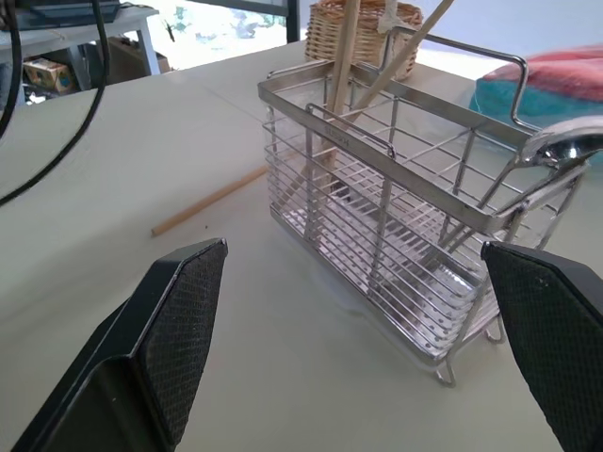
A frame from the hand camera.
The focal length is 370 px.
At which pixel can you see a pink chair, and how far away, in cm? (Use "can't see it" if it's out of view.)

can't see it

